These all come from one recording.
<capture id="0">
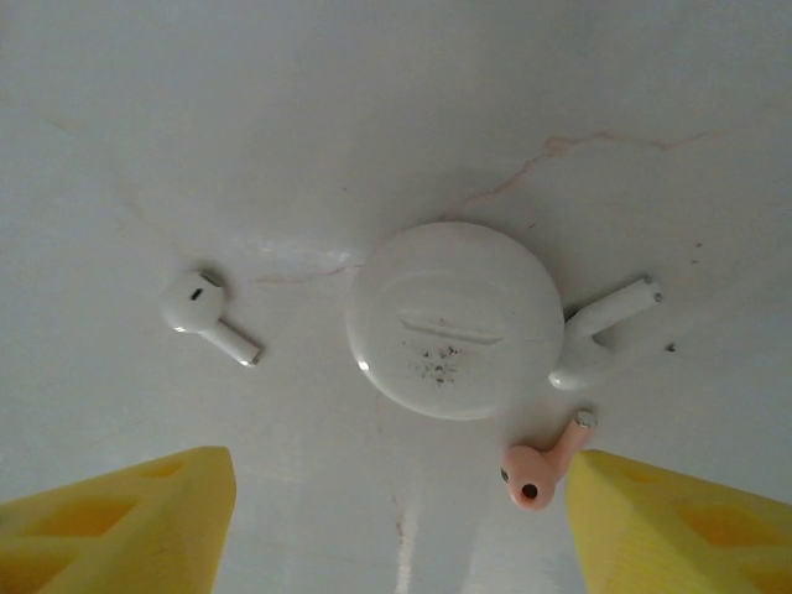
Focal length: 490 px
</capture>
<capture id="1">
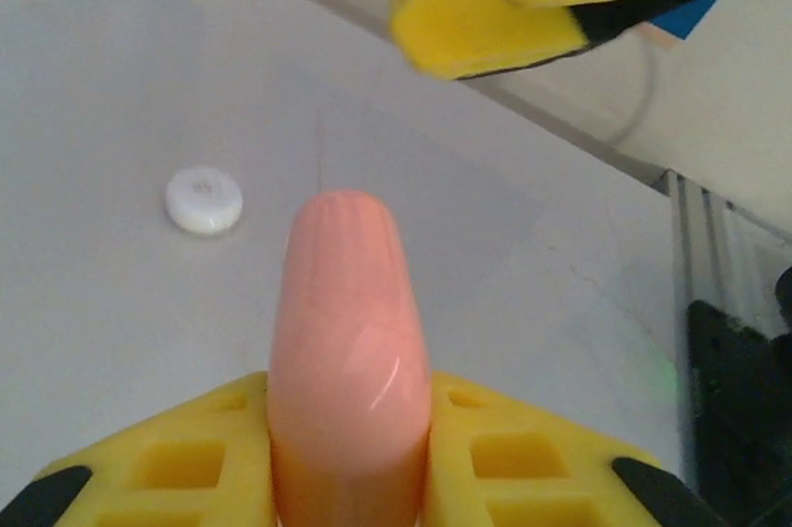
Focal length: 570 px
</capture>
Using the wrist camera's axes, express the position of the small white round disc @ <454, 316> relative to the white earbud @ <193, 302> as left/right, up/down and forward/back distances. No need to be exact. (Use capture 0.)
Right 0.07 m, down 0.00 m, back 0.03 m.

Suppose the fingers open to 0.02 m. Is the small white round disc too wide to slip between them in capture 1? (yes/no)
Yes.

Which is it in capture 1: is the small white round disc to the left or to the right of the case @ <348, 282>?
Left.

